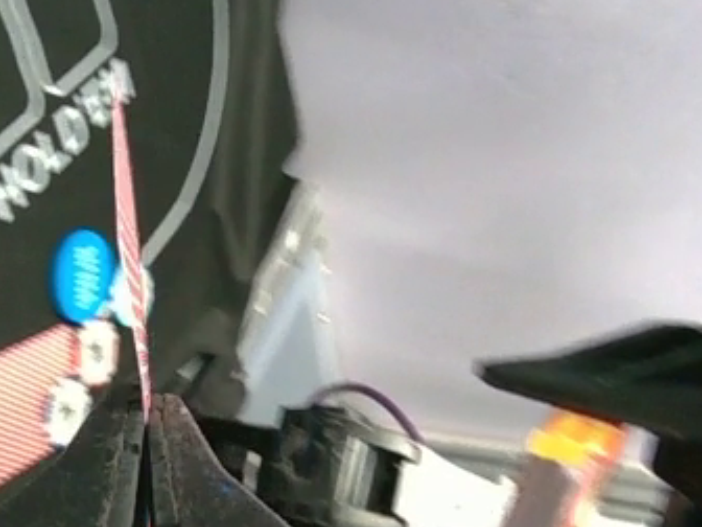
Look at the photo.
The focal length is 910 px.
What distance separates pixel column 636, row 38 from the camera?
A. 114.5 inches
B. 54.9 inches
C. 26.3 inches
C
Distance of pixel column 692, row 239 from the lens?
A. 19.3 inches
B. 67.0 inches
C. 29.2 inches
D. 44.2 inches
C
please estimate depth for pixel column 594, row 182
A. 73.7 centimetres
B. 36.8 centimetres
A
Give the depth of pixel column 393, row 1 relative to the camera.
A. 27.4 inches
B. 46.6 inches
A
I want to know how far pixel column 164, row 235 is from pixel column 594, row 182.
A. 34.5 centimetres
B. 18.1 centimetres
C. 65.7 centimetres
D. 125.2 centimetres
A
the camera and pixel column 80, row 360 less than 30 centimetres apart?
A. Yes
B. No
B
